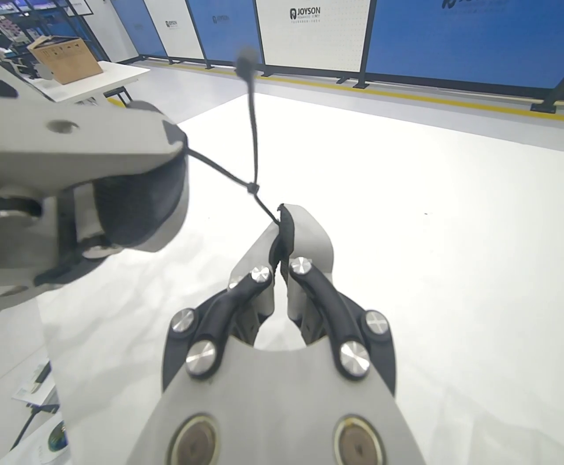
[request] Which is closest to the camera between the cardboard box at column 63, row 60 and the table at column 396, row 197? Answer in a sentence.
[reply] Comparing the cardboard box at column 63, row 60 with the table at column 396, row 197, the nearer to the camera is the table.
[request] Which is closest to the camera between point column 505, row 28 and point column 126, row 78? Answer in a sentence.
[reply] Comparing point column 505, row 28 with point column 126, row 78, the nearer to the camera is point column 126, row 78.
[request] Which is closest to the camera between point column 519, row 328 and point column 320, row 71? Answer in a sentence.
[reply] Comparing point column 519, row 328 with point column 320, row 71, the nearer to the camera is point column 519, row 328.
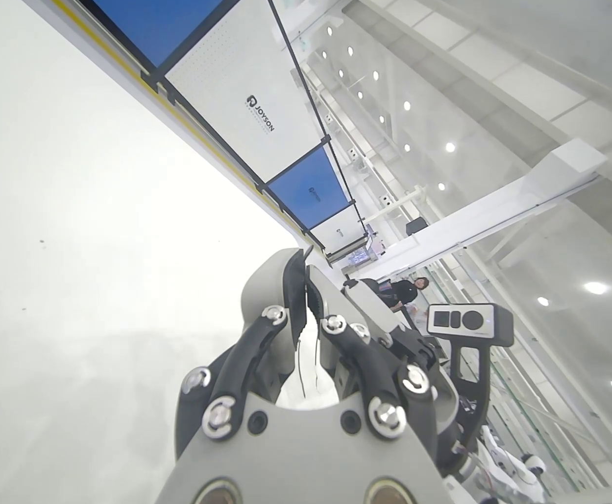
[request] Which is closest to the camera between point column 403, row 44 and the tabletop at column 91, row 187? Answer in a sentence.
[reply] Comparing point column 403, row 44 with the tabletop at column 91, row 187, the nearer to the camera is the tabletop at column 91, row 187.
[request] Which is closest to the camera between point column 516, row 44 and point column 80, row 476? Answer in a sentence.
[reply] Comparing point column 516, row 44 with point column 80, row 476, the nearer to the camera is point column 80, row 476.
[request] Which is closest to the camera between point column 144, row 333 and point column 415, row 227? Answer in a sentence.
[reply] Comparing point column 144, row 333 with point column 415, row 227, the nearer to the camera is point column 144, row 333.
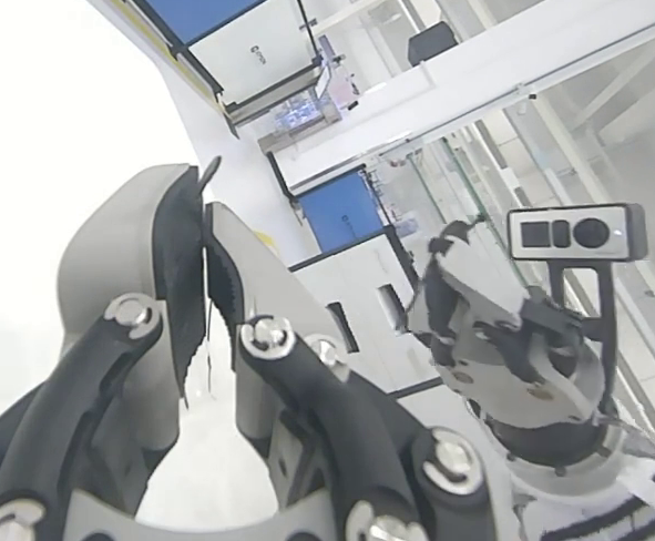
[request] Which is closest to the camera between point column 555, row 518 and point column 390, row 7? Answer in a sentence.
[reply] Comparing point column 555, row 518 with point column 390, row 7, the nearer to the camera is point column 555, row 518.
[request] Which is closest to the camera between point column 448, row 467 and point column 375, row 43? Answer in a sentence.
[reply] Comparing point column 448, row 467 with point column 375, row 43, the nearer to the camera is point column 448, row 467.
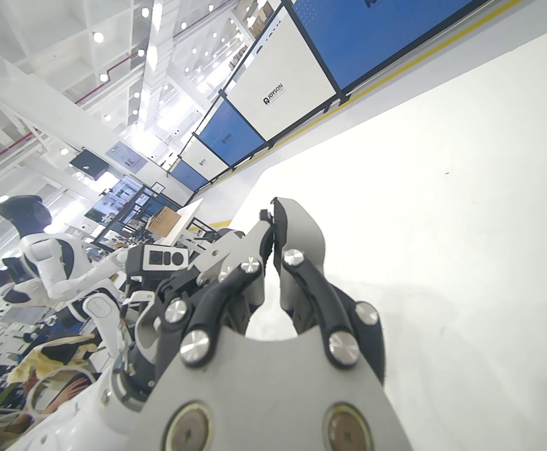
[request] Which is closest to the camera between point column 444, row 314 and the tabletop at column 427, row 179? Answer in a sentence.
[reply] Comparing point column 444, row 314 with the tabletop at column 427, row 179, the nearer to the camera is point column 444, row 314.
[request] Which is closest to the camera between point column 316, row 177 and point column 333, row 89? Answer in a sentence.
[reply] Comparing point column 316, row 177 with point column 333, row 89, the nearer to the camera is point column 316, row 177.
